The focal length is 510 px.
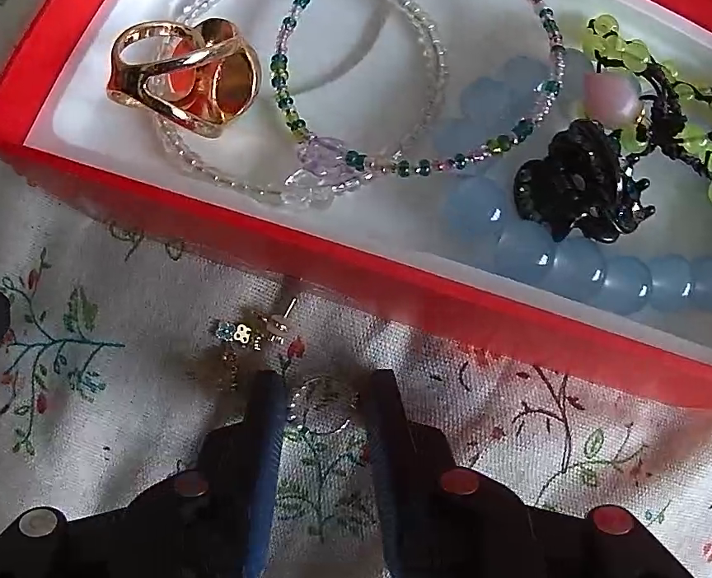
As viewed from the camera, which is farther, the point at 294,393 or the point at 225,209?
the point at 294,393

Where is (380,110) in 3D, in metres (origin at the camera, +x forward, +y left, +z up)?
(0.102, -0.005, 0.037)

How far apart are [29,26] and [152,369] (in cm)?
8.9

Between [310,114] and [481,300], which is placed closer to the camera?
[481,300]

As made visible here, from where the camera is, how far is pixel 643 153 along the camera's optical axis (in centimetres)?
8.9

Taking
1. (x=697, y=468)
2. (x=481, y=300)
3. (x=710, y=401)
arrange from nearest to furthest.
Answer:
(x=481, y=300)
(x=710, y=401)
(x=697, y=468)

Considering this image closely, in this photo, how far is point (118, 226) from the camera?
0.126 metres

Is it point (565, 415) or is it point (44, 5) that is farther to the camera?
point (565, 415)

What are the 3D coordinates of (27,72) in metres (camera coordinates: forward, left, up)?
(0.080, 0.067, 0.043)

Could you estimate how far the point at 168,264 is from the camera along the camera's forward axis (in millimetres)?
128

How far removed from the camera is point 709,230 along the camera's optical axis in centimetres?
9.4

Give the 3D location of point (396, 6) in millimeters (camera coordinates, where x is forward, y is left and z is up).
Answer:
(105, -10, 66)

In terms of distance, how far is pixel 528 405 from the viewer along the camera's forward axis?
12.2cm

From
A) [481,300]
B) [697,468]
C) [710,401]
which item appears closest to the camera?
[481,300]

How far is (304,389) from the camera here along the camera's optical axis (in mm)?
125

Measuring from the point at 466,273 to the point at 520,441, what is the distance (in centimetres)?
5.9

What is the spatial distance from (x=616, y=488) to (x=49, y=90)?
0.562 feet

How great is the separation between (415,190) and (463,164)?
0.036ft

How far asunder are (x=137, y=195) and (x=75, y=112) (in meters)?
0.033

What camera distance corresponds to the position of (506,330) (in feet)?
0.301

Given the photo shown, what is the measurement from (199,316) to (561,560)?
0.101 meters

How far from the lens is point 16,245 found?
12.3cm

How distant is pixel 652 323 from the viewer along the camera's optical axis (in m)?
0.088
